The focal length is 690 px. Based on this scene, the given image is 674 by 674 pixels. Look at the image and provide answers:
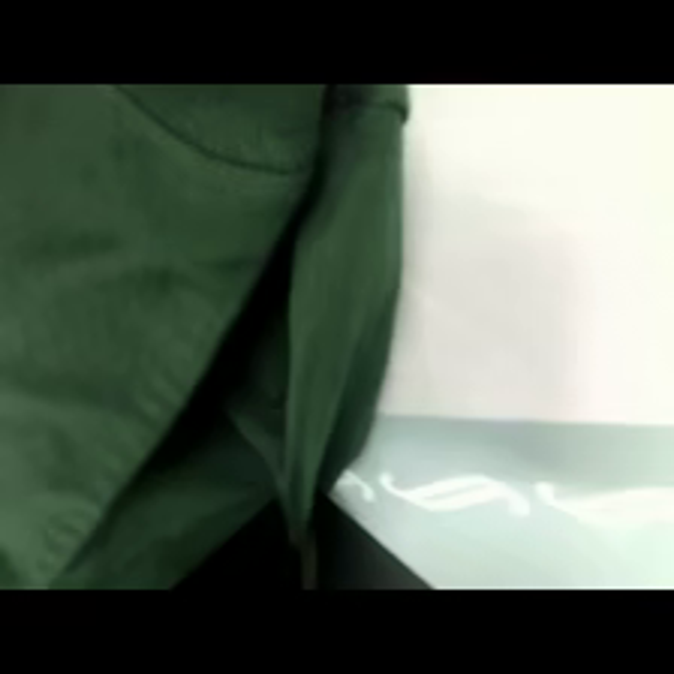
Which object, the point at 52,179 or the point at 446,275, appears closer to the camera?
the point at 446,275

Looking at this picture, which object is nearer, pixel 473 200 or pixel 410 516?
pixel 473 200

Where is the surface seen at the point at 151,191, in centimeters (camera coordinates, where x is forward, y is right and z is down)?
(15.9, -3.3, -4.3)

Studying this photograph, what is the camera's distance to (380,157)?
0.130 m

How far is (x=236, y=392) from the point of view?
0.543ft

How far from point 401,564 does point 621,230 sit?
0.253 feet

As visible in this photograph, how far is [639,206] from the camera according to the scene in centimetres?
11.6

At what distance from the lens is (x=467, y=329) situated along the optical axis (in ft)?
0.453

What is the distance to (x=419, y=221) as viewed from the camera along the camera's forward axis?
0.133 metres

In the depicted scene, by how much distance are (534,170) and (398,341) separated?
43mm

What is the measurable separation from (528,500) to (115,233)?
4.47 inches

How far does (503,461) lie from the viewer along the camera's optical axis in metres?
0.147

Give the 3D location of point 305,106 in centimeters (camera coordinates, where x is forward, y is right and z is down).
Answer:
(13.4, 0.2, -5.2)

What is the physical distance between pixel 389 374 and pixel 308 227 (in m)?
0.037

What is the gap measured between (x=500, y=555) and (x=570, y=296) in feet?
0.207

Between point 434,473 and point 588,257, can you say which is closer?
point 588,257

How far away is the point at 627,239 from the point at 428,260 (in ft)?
0.115

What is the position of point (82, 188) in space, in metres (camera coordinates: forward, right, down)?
(0.167, -0.051, -0.046)

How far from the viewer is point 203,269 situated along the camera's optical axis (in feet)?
0.523

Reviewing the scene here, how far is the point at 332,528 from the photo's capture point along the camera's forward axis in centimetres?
16.2

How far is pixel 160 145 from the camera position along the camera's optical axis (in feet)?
0.502
